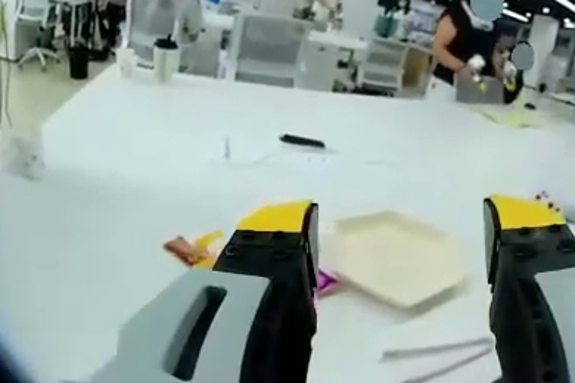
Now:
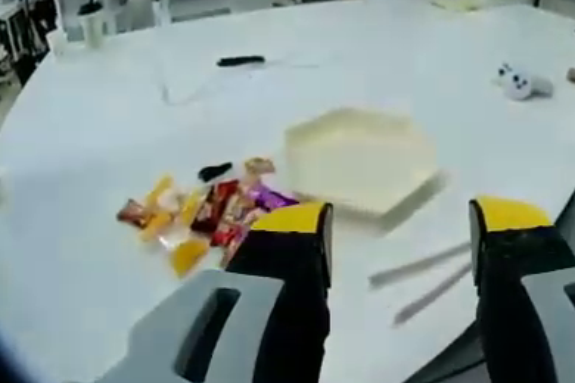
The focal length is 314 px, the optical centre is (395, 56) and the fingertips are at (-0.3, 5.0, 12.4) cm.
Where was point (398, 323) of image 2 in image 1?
out of view
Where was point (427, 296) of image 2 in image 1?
[433, 372]
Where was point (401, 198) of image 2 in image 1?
[425, 296]
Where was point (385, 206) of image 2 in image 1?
[410, 300]
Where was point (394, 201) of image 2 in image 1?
[418, 297]
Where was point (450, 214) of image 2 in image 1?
[468, 314]
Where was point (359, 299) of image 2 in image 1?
[371, 365]
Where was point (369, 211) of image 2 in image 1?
[394, 300]
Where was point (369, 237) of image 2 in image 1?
[390, 323]
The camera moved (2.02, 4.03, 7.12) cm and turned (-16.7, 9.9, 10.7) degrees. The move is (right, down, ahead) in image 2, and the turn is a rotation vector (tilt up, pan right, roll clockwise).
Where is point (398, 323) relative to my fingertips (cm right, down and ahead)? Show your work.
Same point in image 1: out of view, so can't triangulate
Estimated depth ~ 20.5 cm
Right of the camera ~ 0.3 cm
Down from the camera ~ 24.0 cm
Offset = (right, down, depth) - fingertips = (0.3, 24.0, 20.5) - (-0.3, 5.0, 12.4) = (0.6, 19.0, 8.1) cm
Between the fingers? no
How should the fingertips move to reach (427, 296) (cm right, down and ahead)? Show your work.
Same point in image 1: (433, 372)
Lens distortion: too large to triangulate
Estimated depth ~ 23.4 cm
Right of the camera ~ 3.1 cm
Down from the camera ~ 23.0 cm
Offset = (right, down, depth) - fingertips = (3.1, 23.0, 23.4) - (-0.3, 5.0, 12.4) = (3.4, 18.0, 11.0) cm
Between the fingers? no
